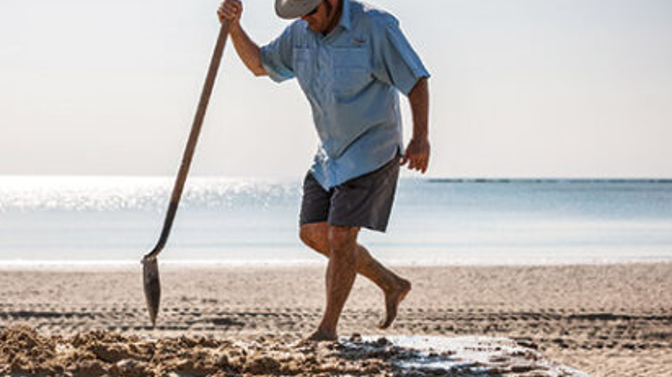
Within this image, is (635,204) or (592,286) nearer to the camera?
(592,286)

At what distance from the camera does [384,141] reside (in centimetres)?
445

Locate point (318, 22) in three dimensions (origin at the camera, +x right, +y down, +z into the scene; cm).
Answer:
(-8, -75, 443)

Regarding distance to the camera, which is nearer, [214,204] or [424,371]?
[424,371]

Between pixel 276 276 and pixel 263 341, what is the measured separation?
38.5 ft

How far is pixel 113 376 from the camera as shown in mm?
3334

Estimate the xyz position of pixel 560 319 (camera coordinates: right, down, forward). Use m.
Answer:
(2.42, 1.43, 10.85)

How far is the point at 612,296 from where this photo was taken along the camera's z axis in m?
13.3

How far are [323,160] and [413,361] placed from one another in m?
1.21

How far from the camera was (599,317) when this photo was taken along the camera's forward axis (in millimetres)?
10980

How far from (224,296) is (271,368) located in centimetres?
938

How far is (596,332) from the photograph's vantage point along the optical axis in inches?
388

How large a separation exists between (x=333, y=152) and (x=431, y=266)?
1413 cm

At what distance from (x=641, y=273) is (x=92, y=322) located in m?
10.2

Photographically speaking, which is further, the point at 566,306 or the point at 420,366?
the point at 566,306

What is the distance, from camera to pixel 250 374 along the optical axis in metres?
3.45

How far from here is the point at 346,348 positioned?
4067mm

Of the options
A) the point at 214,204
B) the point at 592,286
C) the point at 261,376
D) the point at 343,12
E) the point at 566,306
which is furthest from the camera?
the point at 214,204

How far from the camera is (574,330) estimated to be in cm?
997

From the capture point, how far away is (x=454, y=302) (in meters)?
12.5

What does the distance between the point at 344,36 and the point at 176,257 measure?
1996 centimetres

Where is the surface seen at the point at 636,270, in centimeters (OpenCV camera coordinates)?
(519, 143, 1752)

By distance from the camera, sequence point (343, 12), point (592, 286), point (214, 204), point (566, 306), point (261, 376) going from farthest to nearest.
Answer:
point (214, 204) → point (592, 286) → point (566, 306) → point (343, 12) → point (261, 376)
